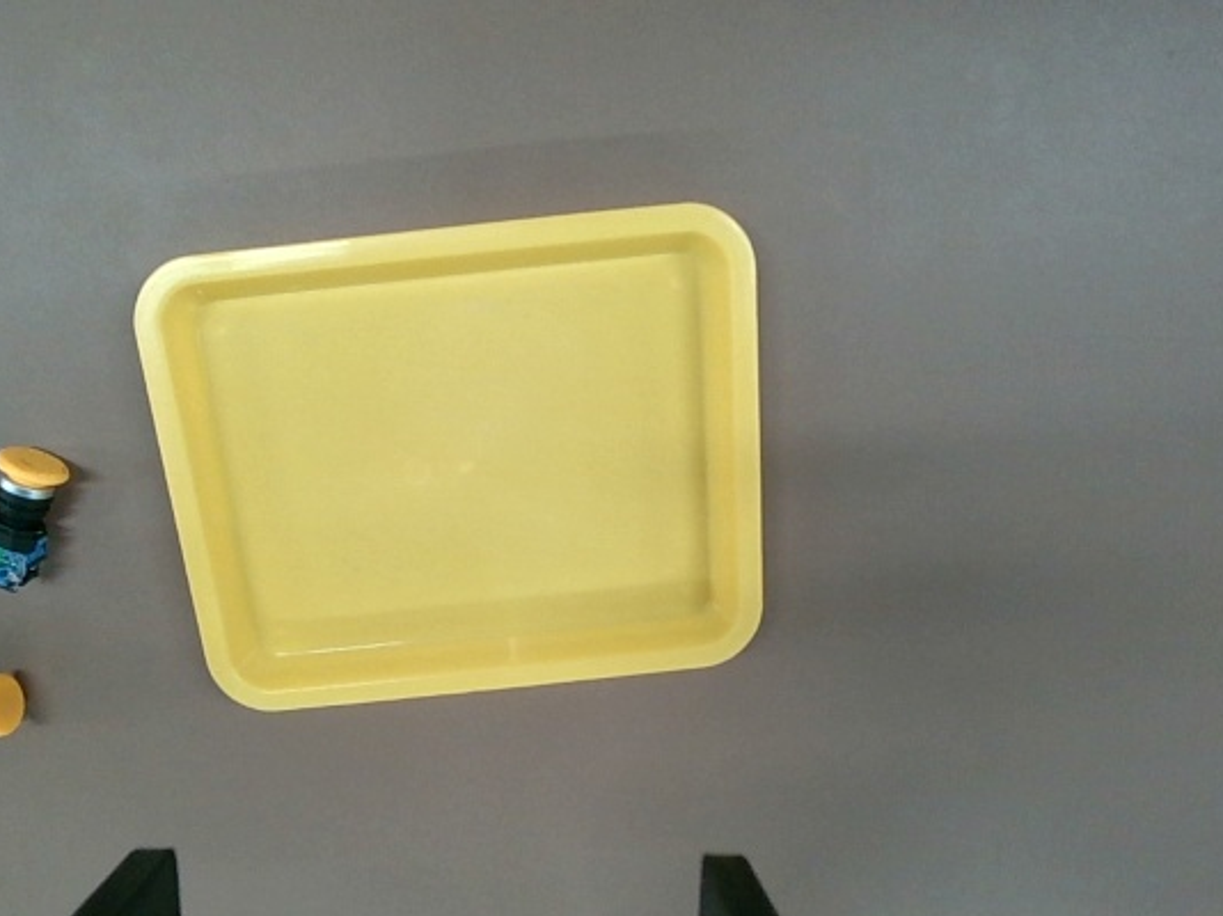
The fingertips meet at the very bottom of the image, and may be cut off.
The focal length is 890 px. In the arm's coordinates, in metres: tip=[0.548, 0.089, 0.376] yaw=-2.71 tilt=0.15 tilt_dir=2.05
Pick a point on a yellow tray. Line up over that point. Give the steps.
Yellow tray: at (484, 459)
Where the gripper would land: (479, 489)
Offset right in the image ≈ 0.004 m
Offset up in the image ≈ 0.018 m
Image right, in the arm's axes = (cos(yaw), sin(yaw)) = (cos(-2.71), sin(-2.71)) = (-0.908, -0.418)
Image up, in the arm's axes = (-sin(yaw), cos(yaw)) = (0.418, -0.908)
Move = offset right * image right + offset up * image up = 0.004 * (-0.908, -0.418) + 0.018 * (0.418, -0.908) = (0.004, -0.018) m
Target = tip + move = (0.548, 0.089) + (0.004, -0.018) = (0.552, 0.071) m
Distance to move = sqrt(0.004^2 + (-0.018)^2) = 0.018 m
Lined up to begin with (within 0.02 m)? 0.018 < 0.02, so yes
